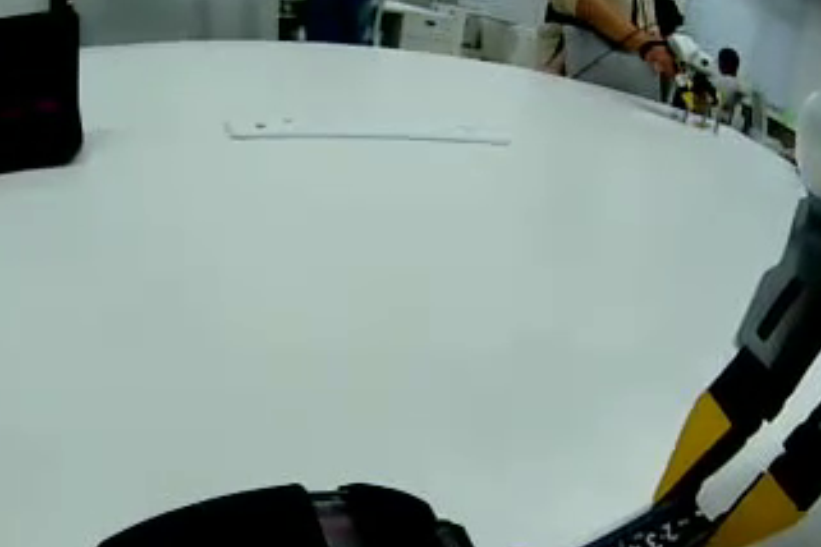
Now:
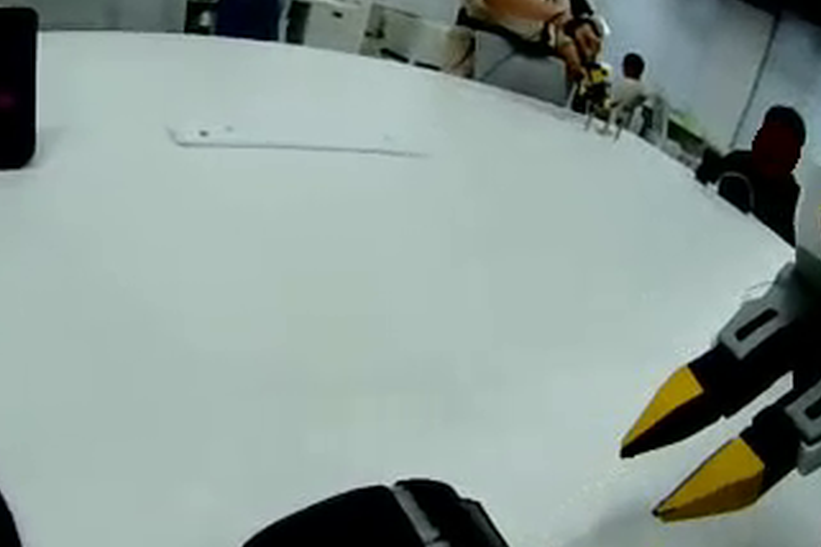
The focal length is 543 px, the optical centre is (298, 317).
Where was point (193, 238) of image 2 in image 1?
[229, 228]
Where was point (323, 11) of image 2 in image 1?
[416, 21]
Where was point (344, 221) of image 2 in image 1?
[403, 208]
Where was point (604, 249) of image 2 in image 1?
[700, 238]
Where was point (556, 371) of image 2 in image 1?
[638, 370]
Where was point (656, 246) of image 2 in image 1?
[756, 237]
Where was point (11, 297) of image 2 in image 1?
[26, 287]
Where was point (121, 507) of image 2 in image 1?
[83, 502]
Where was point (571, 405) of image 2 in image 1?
[653, 409]
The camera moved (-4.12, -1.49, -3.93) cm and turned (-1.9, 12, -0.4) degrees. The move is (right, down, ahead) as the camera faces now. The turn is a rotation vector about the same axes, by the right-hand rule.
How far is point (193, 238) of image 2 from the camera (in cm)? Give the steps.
Same point in image 1: (229, 228)
Lens distortion: small
With the camera's turn undone = (229, 228) rotated by (1.9, -12, 0.4) degrees = (108, 203)
Shift in x = 108 − 193 = -85 px
Pixels from centre = 108 − 298 = -190 px
Depth = (focal length × move right − pixels from centre × move ahead) / shift = (543 × (-4.12) − (-190) × (-3.93)) / (-85) = (-2237.16 − 746.7) / (-85) = -2983.86 / (-85) = 35.1 cm
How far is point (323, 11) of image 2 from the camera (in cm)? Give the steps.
Same point in image 1: (416, 21)
Lens distortion: too large to triangulate
Estimated depth ≈ 307.6 cm
